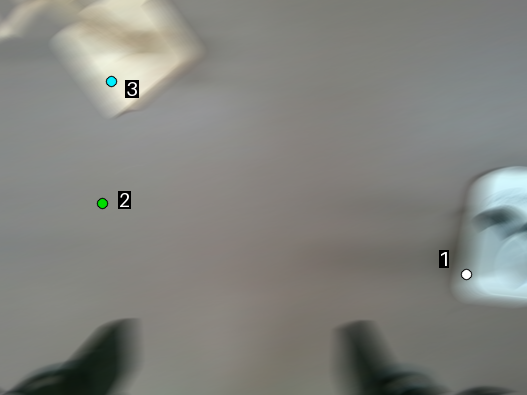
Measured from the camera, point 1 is sixty-one centimetres away.
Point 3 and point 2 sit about twenty-one centimetres from each other.
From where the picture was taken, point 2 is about sixty-four centimetres away.
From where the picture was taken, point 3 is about sixty centimetres away.
